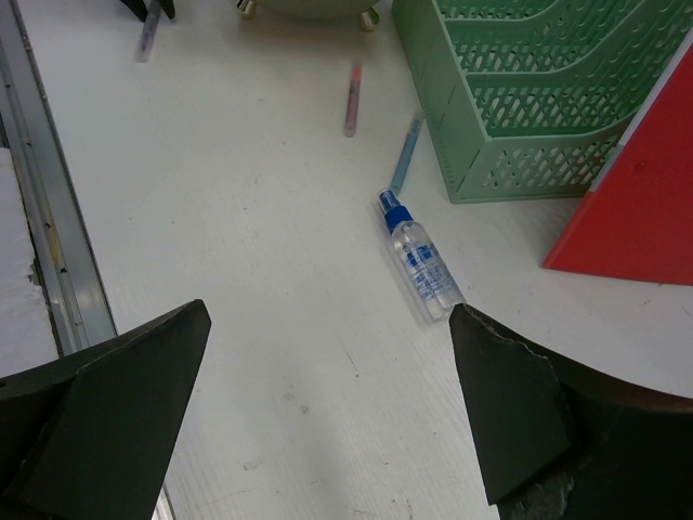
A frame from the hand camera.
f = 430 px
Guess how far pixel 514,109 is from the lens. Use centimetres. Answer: 43.4
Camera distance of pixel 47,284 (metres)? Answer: 0.345
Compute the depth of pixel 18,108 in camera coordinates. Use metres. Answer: 0.434
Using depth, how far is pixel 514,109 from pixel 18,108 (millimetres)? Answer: 512
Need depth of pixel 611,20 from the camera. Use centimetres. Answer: 45.5
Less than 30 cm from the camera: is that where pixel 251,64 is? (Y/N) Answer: N
